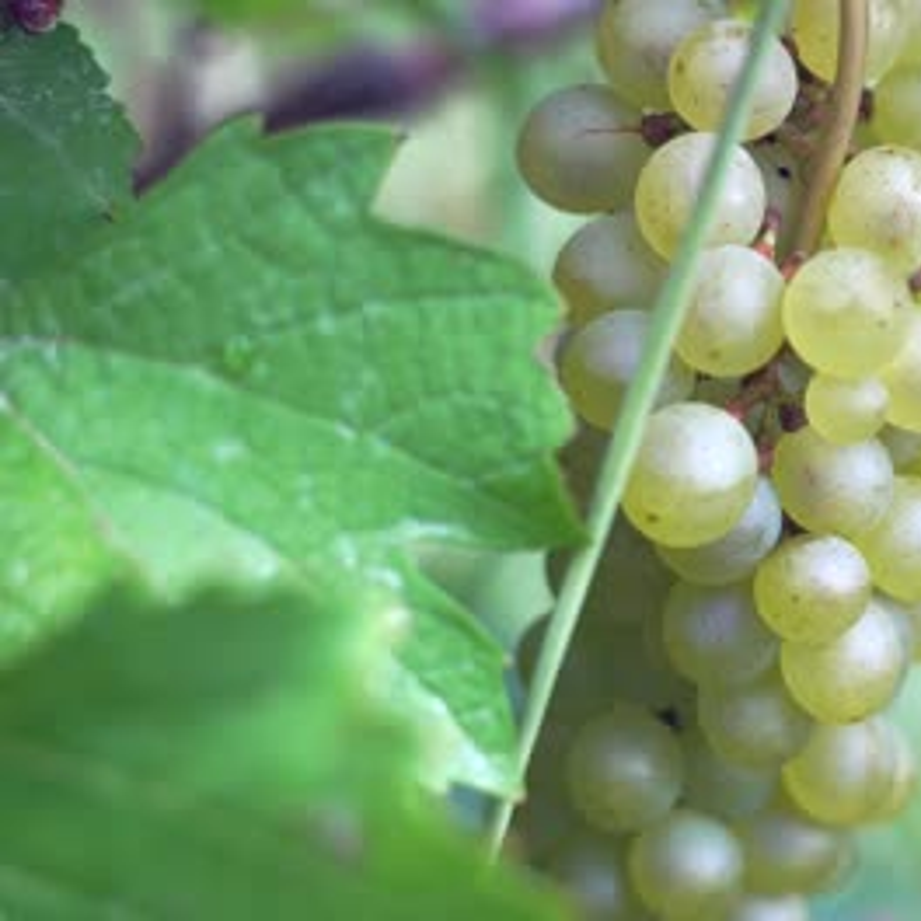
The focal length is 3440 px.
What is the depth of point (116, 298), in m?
0.347
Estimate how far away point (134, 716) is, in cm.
27.1
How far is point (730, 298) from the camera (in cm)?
35.8
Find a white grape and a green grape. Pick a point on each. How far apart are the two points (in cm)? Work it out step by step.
White grape: at (685, 190), depth ≈ 35.7 cm
Green grape: at (692, 476), depth ≈ 35.2 cm
Offset across the image ≈ 3.0 cm
Depth offset = 35.7 - 35.2 = 0.5 cm
Total distance = √(offset across the image² + depth offset²) = √(3.0² + 0.5²) = 3.0 cm
